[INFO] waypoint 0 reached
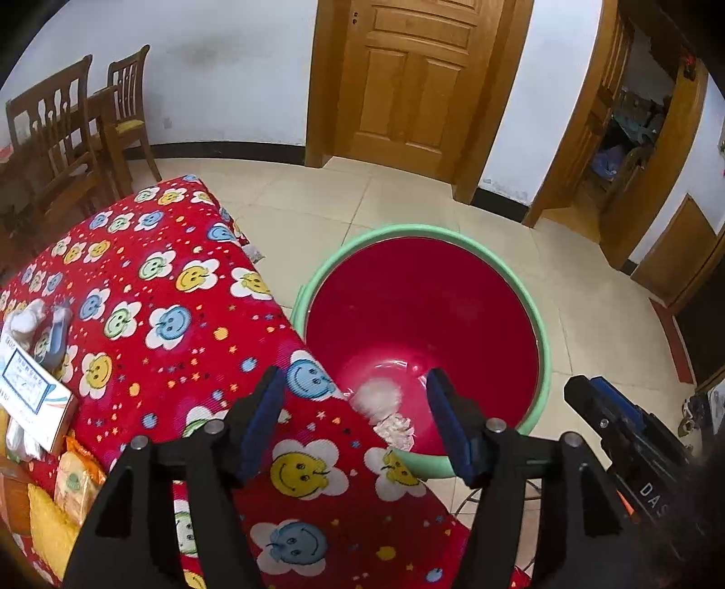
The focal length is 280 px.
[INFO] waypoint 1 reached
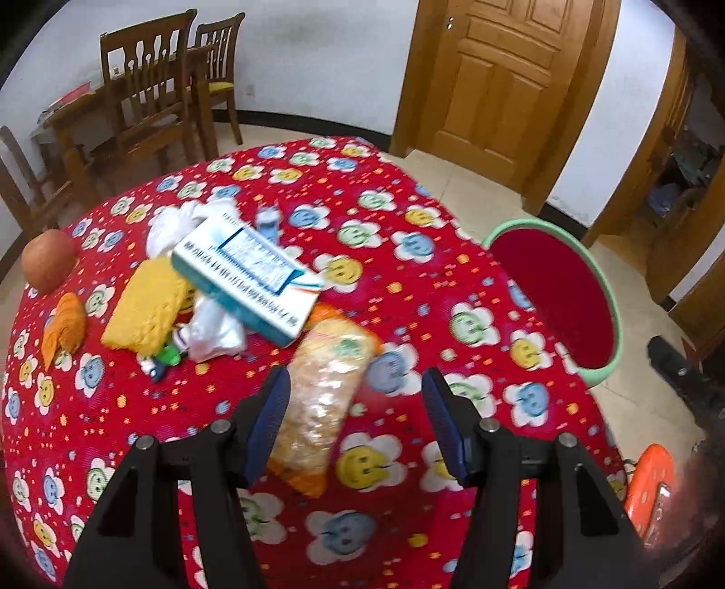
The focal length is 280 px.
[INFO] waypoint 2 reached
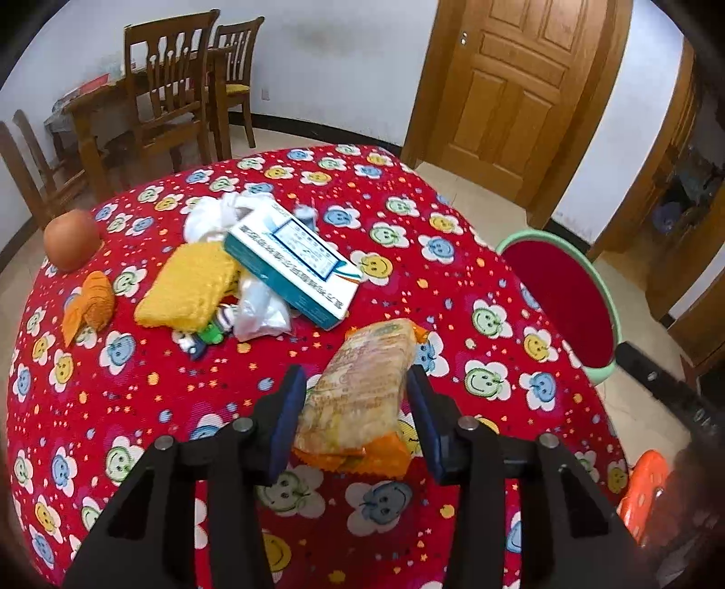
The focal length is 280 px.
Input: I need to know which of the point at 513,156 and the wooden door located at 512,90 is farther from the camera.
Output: point at 513,156
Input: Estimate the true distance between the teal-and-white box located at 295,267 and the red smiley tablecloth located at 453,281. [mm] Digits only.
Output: 137
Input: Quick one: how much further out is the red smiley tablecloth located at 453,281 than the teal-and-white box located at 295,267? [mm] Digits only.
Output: 65
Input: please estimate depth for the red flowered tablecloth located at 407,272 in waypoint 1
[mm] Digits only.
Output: 216
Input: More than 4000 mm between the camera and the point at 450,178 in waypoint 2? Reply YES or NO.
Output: NO.
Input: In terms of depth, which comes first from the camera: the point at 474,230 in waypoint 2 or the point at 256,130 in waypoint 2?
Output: point at 474,230 in waypoint 2
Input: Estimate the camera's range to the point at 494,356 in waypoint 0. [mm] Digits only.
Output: 303
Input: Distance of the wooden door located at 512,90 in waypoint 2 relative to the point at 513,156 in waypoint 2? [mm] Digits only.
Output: 424
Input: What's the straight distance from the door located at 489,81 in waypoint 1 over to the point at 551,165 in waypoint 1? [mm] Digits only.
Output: 588
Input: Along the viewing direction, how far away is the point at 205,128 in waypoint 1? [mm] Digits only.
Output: 1046
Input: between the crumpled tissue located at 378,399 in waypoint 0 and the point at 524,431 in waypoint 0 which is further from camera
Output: crumpled tissue located at 378,399 in waypoint 0
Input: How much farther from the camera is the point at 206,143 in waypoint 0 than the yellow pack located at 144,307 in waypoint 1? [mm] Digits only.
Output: 1290
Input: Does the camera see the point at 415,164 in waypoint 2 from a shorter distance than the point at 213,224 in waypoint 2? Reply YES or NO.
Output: NO.
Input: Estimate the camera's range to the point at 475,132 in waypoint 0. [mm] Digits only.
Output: 1213
